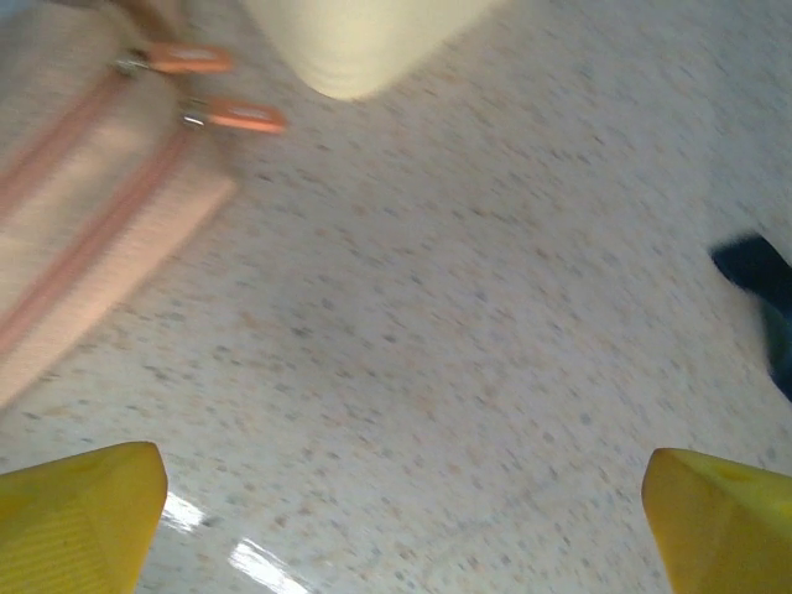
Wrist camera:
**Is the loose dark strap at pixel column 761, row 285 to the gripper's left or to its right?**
I'm going with right.

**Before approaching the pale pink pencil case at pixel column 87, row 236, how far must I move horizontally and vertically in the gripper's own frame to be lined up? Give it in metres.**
Move 0.099 m left and 0.022 m up.

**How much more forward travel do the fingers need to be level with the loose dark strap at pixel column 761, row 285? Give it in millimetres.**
It's 132 mm.

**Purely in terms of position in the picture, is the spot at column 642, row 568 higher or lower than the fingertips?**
The spot at column 642, row 568 is lower in the picture.

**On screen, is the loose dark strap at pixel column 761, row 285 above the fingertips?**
Yes.

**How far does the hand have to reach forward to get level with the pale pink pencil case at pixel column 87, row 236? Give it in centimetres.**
7.1 cm forward.

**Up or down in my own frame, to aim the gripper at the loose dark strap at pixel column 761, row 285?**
Shift down.

